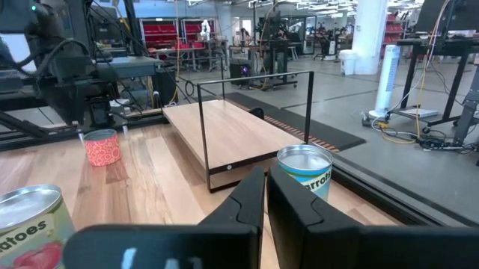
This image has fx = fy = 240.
Calculate the gripper-frame translation, excluding approach, that aligns the gripper with the silver-topped can located at [37, 229]. -> 19.7cm left / 10.1cm down.
How much further along its pointing direction must the tool tip go to reach the level of the silver-topped can located at [37, 229]? -> Approximately 7.9cm.
